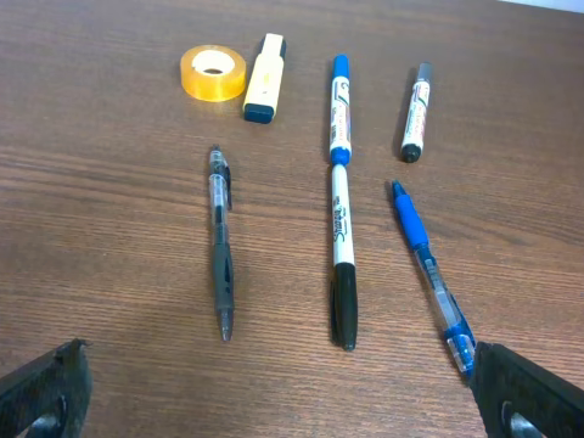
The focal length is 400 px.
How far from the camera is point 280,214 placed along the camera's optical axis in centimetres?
26.4

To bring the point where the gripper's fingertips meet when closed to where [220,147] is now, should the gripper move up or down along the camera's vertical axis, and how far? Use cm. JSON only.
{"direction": "up", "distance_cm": 8.8}

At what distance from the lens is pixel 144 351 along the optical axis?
19.9cm

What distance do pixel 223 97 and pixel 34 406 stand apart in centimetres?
28.8

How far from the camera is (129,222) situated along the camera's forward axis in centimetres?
24.3

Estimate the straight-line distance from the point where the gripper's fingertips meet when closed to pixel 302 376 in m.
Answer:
0.117

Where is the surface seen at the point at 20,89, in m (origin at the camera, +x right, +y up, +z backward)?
(-0.214, 0.102, -0.303)

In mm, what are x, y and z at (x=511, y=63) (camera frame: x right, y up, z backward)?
(243, 172, -437)

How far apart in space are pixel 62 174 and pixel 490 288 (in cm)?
28.9

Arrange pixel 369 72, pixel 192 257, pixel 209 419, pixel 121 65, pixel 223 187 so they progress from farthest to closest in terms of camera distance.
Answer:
pixel 369 72 > pixel 121 65 > pixel 223 187 > pixel 192 257 > pixel 209 419

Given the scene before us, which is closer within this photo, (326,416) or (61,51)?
(326,416)

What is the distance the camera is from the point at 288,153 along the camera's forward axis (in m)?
0.300

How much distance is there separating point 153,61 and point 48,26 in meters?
0.112

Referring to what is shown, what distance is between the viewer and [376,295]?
237 millimetres

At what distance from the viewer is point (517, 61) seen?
0.443m

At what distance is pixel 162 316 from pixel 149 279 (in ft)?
0.082

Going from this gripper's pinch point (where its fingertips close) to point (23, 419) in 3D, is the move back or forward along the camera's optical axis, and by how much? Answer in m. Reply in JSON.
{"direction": "back", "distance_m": 0.025}

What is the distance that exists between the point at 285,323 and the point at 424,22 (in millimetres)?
420

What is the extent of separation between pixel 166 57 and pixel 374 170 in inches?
8.47

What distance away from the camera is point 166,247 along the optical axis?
9.30 inches

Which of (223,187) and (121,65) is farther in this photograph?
(121,65)

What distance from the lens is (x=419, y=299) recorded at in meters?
0.239

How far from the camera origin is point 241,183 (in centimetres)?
27.6

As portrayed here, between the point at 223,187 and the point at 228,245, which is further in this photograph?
the point at 223,187

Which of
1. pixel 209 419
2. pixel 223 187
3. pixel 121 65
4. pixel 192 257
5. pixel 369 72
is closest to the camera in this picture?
pixel 209 419

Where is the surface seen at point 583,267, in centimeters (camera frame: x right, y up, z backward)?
(20.1, -3.3, -27.3)

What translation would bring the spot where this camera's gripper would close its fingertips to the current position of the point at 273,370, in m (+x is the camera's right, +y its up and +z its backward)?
(-0.008, -0.043, -0.107)
